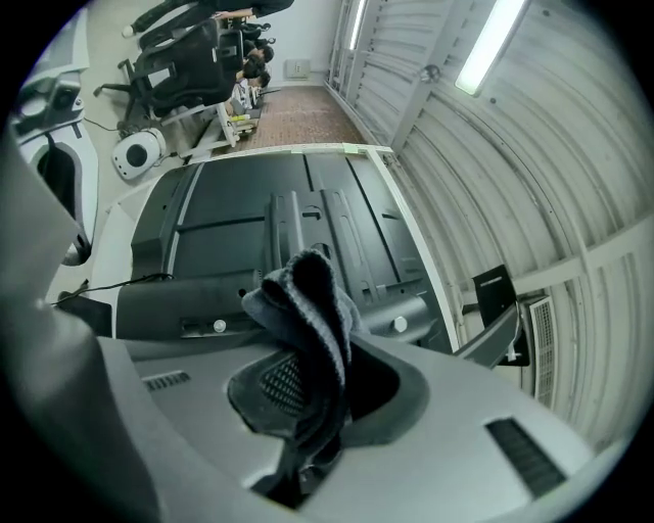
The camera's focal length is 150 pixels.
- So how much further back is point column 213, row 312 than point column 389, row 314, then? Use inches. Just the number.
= 2.2
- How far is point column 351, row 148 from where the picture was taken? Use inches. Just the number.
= 30.3
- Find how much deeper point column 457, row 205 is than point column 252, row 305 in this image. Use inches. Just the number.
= 45.9
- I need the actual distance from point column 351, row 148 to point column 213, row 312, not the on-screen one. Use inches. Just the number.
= 37.7
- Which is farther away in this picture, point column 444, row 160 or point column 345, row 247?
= point column 444, row 160
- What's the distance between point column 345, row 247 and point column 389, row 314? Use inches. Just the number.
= 4.2
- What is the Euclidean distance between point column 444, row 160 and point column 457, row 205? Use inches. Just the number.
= 20.5
